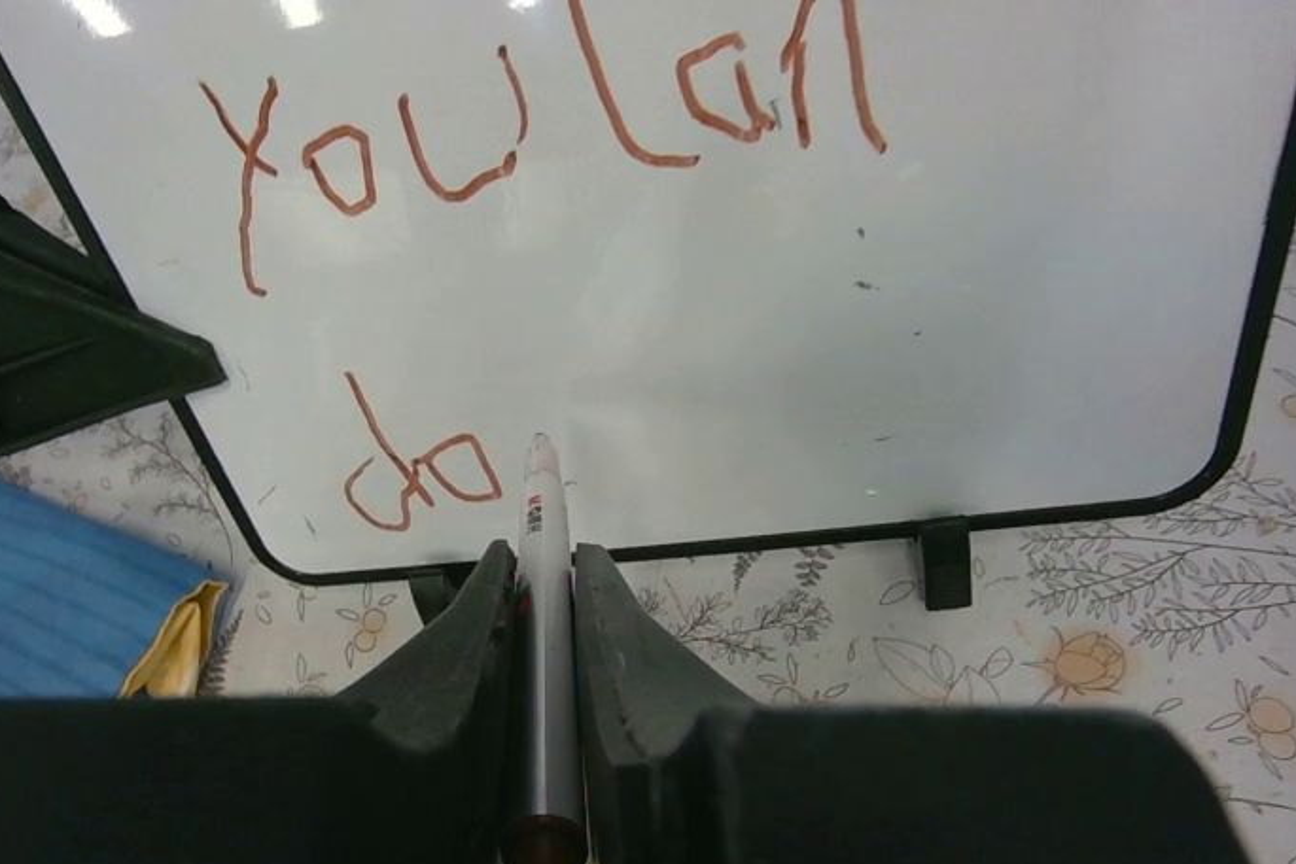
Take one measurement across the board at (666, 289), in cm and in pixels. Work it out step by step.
True span ≈ 29.8 cm
Endpoints: (127, 289), (1276, 289)
Span in the image = 1276 − 127 = 1149 px
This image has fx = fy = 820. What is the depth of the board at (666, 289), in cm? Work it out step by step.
Distance from the camera = focal length × true span / span in the image = 820 × 29.8 / 1149 = 21.3 cm
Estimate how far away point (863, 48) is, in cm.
17.8
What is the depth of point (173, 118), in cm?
20.8
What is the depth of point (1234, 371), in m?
0.20
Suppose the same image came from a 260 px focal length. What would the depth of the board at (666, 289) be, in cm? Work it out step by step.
Distance from the camera = focal length × true span / span in the image = 260 × 29.8 / 1149 = 6.7 cm
